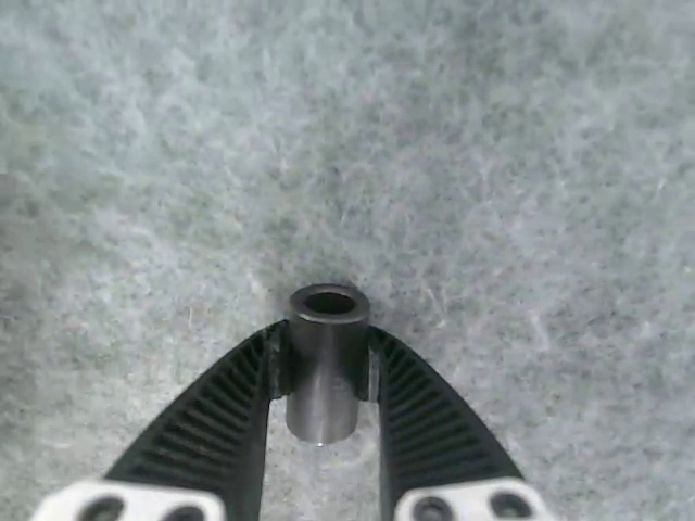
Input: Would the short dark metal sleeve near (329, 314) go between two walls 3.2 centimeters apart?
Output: Yes.
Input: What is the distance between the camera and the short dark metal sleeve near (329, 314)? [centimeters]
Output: In this image, the depth of the short dark metal sleeve near (329, 314) is roughly 11.7 centimeters.
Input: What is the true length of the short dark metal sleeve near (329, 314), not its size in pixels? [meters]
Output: The longest side of the short dark metal sleeve near (329, 314) is approximately 0.038 meters.
